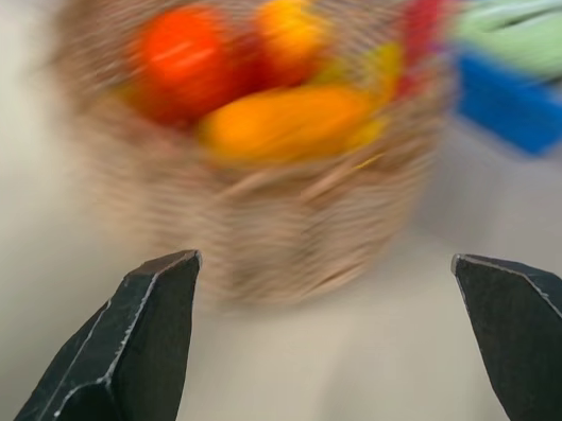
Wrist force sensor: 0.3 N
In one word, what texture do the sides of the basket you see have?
Woven

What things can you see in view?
I can see a basket holding red, orange and yellow fruit-like items, a blue object with something pale green by it, a pale surface, and my two dark gripper fingers.

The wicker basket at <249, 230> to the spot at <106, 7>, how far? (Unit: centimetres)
16.4

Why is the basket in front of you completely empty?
The basket isn't empty; it has colourful fruit-like items in it.

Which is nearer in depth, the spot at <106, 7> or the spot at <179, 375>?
spot at <179, 375>

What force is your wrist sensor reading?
It reads 0.3 N.

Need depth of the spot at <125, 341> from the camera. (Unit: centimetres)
6.2

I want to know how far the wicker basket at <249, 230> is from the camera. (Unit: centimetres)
16.8

